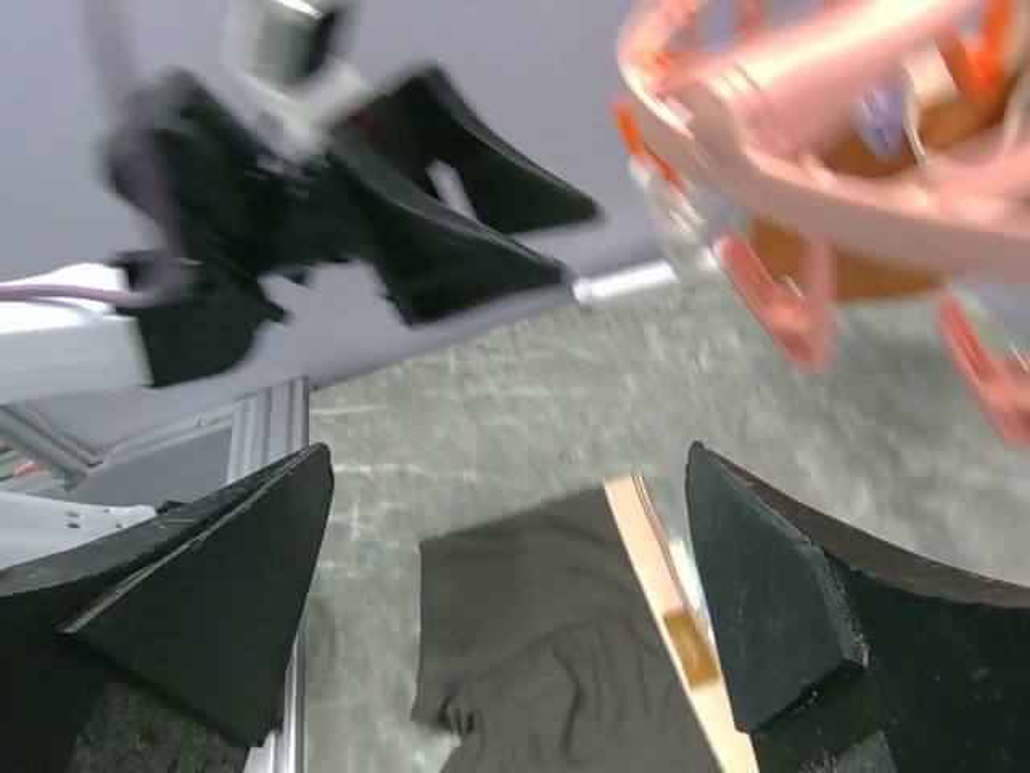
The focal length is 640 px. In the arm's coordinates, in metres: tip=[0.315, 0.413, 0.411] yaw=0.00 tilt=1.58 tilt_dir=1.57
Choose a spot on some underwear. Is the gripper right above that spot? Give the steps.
Underwear: at (544, 664)
Spot straight below the gripper: (651, 763)
Error right in the image ≈ -0.077 m
Error up in the image ≈ 0.072 m
Image right, in the arm's axes = (cos(yaw), sin(yaw)) = (cos(0.00), sin(0.00)) = (1.000, 0.000)
Image up, in the arm's axes = (-sin(yaw), cos(yaw)) = (0.000, 1.000)
Move = error right × image right + error up × image up = -0.077 × (1.000, 0.000) + 0.072 × (0.000, 1.000) = (-0.077, 0.072) m
Target = tip + move = (0.315, 0.413) + (-0.077, 0.072) = (0.238, 0.485) m
Length of the move = √((-0.077)² + 0.072²) = 0.105 m
Lined up (within 0.02 m)? 0.105 ≥ 0.02, so no
